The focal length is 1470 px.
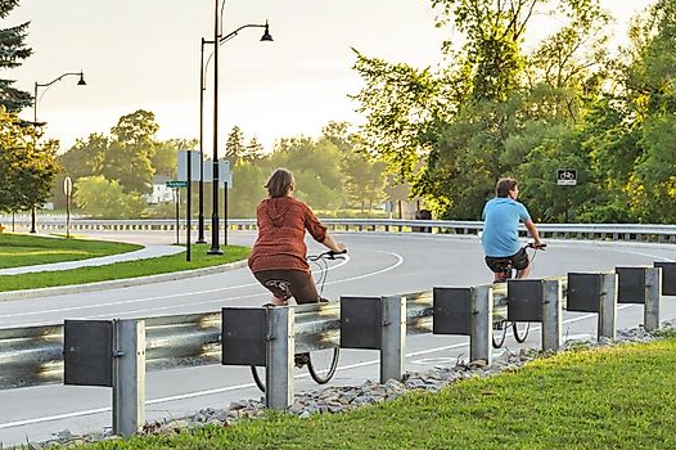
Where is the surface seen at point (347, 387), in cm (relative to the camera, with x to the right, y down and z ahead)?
(8, 131, 1188)

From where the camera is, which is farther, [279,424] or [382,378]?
[382,378]

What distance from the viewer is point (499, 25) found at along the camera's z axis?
7869 cm

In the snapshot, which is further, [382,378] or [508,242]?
[508,242]

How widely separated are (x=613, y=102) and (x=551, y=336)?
49638mm

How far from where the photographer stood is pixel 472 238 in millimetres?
62386

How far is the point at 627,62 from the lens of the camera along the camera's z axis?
68.4 m

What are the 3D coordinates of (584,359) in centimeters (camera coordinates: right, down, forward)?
(219, 120, 1325)

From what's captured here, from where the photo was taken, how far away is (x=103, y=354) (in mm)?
8804

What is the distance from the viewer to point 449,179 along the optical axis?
7622 cm

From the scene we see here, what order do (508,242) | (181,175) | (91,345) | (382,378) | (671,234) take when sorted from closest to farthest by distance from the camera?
1. (91,345)
2. (382,378)
3. (508,242)
4. (181,175)
5. (671,234)

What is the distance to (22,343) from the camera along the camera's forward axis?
8.57 m

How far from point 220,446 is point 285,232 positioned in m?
4.12

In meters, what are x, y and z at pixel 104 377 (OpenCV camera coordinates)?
(-1.40, 0.92, 8.79)

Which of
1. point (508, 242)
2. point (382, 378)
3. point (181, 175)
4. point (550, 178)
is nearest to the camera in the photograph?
point (382, 378)

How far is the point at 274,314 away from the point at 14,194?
39718mm

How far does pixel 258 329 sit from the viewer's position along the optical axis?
33.8 feet

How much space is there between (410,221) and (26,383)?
65.7 metres

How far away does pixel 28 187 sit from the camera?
48.8 m

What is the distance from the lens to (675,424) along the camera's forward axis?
368 inches

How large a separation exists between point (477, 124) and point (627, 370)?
206ft

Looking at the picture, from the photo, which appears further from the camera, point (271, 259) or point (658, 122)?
point (658, 122)

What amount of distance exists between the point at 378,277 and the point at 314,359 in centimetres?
1826
